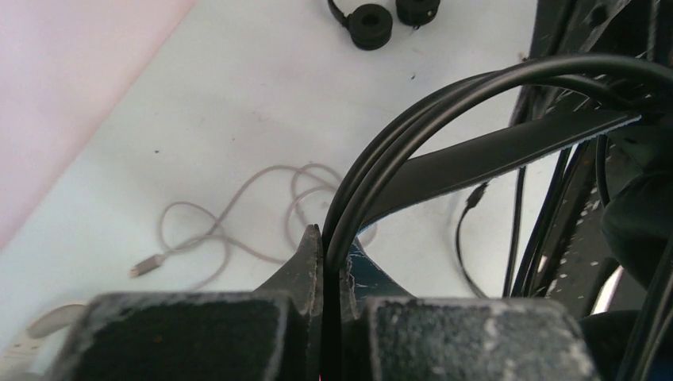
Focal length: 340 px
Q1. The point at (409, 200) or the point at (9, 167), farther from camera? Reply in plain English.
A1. It would be the point at (9, 167).

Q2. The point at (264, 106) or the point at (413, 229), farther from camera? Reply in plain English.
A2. It would be the point at (264, 106).

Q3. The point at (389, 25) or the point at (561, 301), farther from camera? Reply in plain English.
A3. It would be the point at (389, 25).

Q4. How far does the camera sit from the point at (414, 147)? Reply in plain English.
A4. I'd say 9.9 cm.

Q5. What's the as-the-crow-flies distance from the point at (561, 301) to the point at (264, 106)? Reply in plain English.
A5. Best guess: 48.8 cm.

